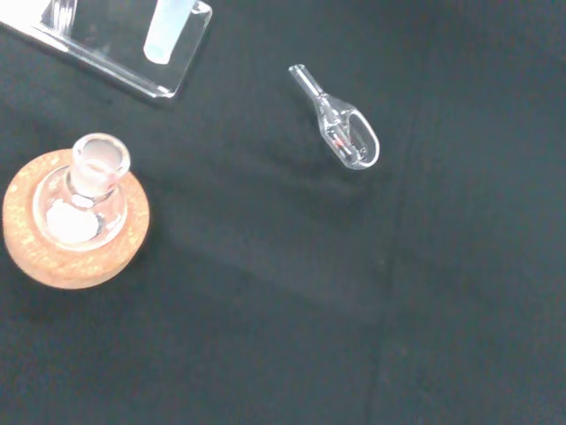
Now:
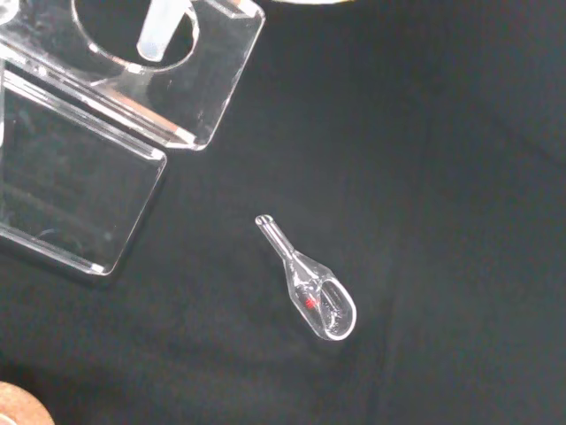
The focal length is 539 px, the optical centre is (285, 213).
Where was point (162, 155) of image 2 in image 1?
[207, 8]
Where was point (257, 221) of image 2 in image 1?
[291, 69]
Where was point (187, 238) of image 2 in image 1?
[232, 80]
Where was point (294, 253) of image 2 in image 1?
[323, 96]
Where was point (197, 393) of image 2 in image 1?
[251, 200]
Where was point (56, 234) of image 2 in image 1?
[125, 62]
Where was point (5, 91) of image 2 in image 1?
out of view
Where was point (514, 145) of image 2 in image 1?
[505, 37]
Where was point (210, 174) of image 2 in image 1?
[247, 31]
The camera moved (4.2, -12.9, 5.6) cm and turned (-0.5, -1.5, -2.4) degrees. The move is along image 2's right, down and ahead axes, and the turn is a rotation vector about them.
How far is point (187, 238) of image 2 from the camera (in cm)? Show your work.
Match in image 1: (232, 80)
Lens distortion: small
With the camera's turn undone = (232, 80) rotated by (0.5, 1.5, 2.4) degrees = (252, 73)
Disparity in y = 73 − 238 = -165 px
Pixels from centre = 73 − 213 = -140 px
Depth = (focal length × move down − pixels from centre × move ahead) ÷ disparity = (539 × (-12.9) − (-140) × 5.6) ÷ (-165) = (-6953.1 − (-784)) ÷ (-165) = -6169.1 ÷ (-165) = 37.4 cm
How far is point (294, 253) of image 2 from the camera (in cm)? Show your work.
Match in image 1: (323, 96)
Lens distortion: small
With the camera's turn undone = (323, 96) rotated by (0.5, 1.5, 2.4) degrees = (342, 93)
Disparity in y = 93 − 253 = -160 px
Pixels from centre = 93 − 213 = -120 px
Depth = (focal length × move down − pixels from centre × move ahead) ÷ disparity = (539 × (-12.9) − (-120) × 5.6) ÷ (-160) = (-6953.1 − (-672)) ÷ (-160) = -6281.1 ÷ (-160) = 39.3 cm
